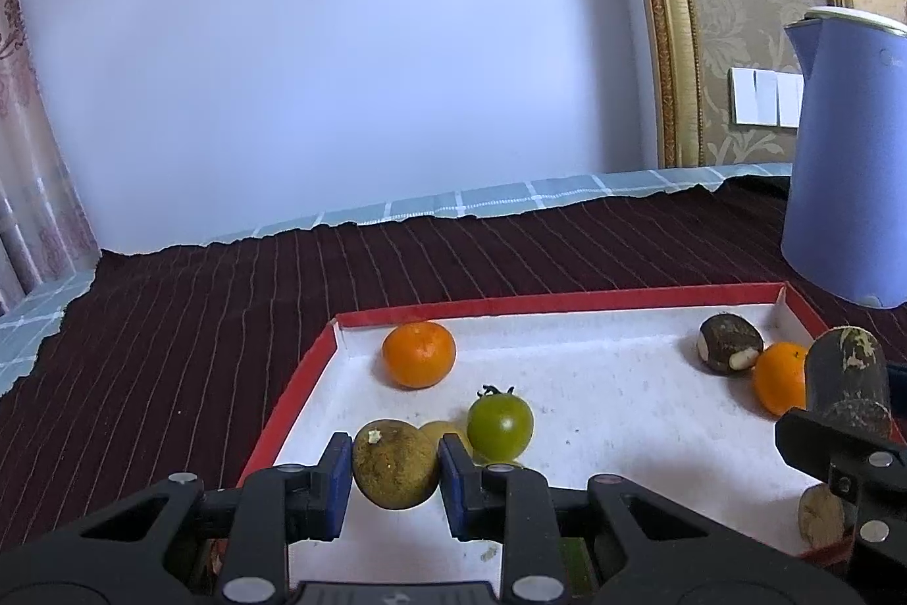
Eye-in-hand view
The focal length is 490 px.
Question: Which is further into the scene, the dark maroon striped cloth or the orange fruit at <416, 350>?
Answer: the dark maroon striped cloth

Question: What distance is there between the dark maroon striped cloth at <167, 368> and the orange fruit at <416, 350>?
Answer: 222 mm

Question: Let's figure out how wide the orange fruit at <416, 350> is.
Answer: 43 mm

